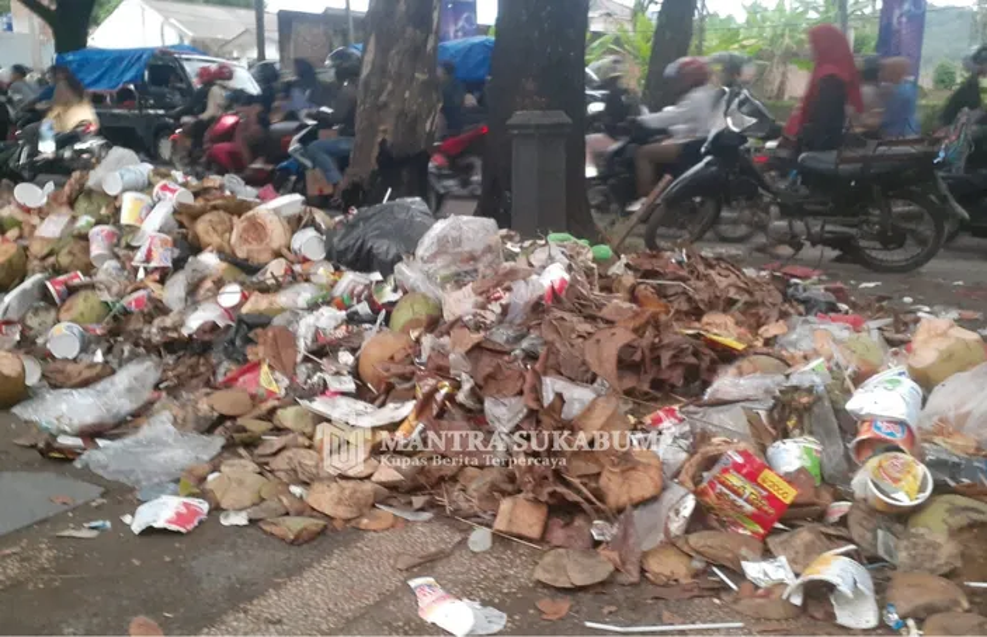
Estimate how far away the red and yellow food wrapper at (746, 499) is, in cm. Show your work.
Endpoints: (713, 466), (778, 521)
Actual span ≈ 26.9 cm
Span in pixels = √((778 − 713)² + (521 − 466)²) = 85 px
Focal length ≈ 910 px
Distance = focal length × actual span / span in pixels = 910 × 26.9 / 85 = 288.0 cm
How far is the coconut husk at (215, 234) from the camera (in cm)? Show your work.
Endpoints: (215, 210), (215, 251)
Actual span ≈ 23.7 cm
Span in pixels = 251 − 210 = 41 px
Distance = focal length × actual span / span in pixels = 910 × 23.7 / 41 = 526.0 cm
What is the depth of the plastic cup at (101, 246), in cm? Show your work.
Endpoints: (100, 224), (99, 267)
Actual span ≈ 25.1 cm
Span in pixels = √((100 − 99)² + (267 − 224)²) = 43 px
Distance = focal length × actual span / span in pixels = 910 × 25.1 / 43 = 531.2 cm
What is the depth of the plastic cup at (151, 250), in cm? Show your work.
Endpoints: (133, 257), (173, 257)
Actual span ≈ 22.2 cm
Span in pixels = 173 − 133 = 40 px
Distance = focal length × actual span / span in pixels = 910 × 22.2 / 40 = 505.1 cm
